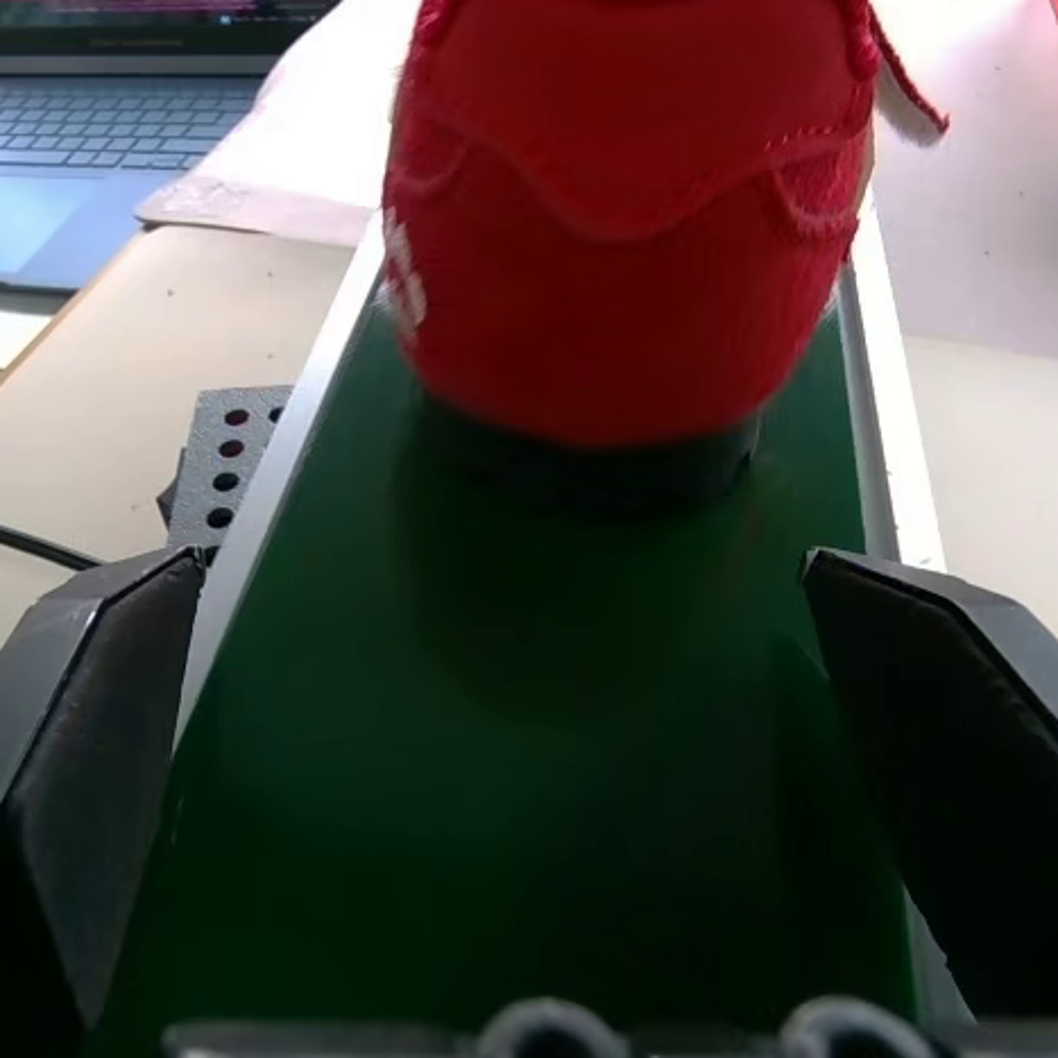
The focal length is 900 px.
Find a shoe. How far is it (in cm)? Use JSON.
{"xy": [626, 214], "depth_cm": 9.7}
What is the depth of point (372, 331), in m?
0.15
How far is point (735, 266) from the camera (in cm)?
10.1
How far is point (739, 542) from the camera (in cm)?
11.9
